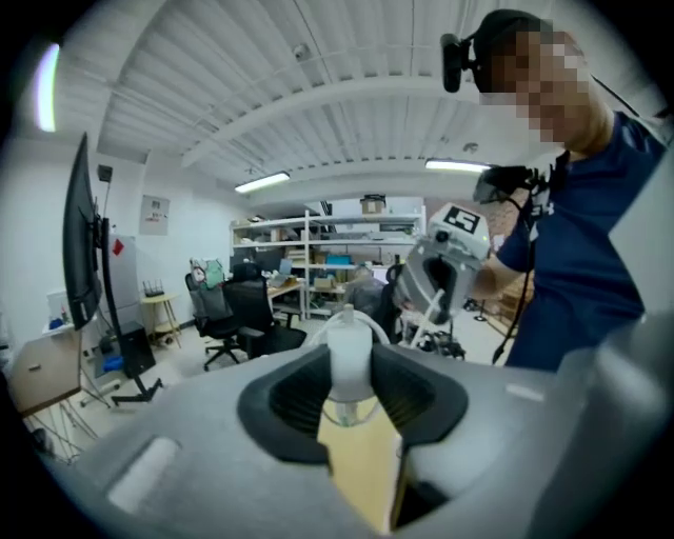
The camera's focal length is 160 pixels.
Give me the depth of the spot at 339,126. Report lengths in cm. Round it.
164 cm.
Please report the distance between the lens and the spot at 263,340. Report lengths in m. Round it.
1.29 m or so.
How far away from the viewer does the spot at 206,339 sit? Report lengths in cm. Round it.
Roughly 175 cm from the viewpoint.
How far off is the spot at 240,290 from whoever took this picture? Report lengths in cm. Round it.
I'd estimate 129 cm.
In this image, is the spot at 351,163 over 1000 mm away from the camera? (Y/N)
Y
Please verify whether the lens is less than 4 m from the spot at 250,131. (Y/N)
Y
